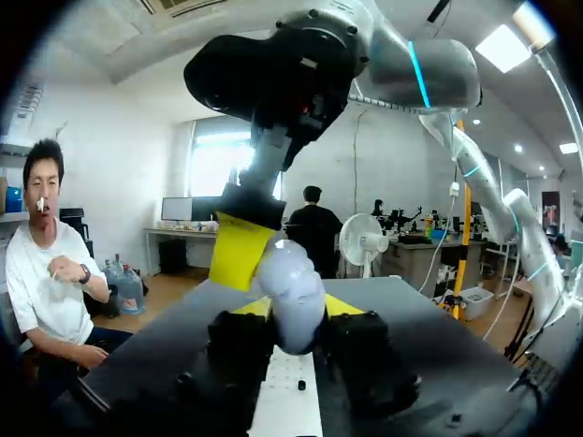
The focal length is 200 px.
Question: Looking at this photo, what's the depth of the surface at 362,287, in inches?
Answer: 22.1 in

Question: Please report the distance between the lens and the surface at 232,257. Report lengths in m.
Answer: 0.087 m

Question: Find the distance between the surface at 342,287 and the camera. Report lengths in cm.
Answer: 56.6 cm

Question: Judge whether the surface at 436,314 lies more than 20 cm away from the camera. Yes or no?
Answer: yes

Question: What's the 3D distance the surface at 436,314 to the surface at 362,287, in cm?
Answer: 26.1 cm

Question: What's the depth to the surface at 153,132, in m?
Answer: 2.210 m

